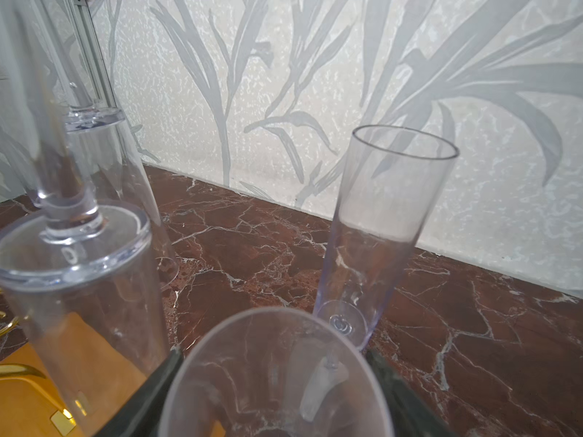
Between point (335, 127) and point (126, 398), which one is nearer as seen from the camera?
point (126, 398)

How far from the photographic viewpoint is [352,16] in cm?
38.4

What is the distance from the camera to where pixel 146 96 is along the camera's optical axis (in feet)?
2.025

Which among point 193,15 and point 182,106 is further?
point 182,106

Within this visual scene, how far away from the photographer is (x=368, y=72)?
40.9cm

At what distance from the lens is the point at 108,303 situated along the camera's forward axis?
0.244 ft

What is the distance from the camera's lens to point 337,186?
20.44 inches

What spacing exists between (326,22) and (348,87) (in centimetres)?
9.8

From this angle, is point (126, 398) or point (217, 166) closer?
point (126, 398)

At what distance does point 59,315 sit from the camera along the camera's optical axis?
6.8cm

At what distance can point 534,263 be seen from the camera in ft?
1.435

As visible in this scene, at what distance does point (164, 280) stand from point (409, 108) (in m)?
0.455

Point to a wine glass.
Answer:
(270, 378)

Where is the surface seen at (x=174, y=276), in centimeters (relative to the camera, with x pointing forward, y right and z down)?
(35.9, -17.9, 8.2)

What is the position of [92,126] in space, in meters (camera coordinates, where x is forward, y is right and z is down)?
(0.140, -0.121, -0.052)

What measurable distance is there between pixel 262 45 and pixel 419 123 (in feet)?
0.996

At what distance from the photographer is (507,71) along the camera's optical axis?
35.1 centimetres
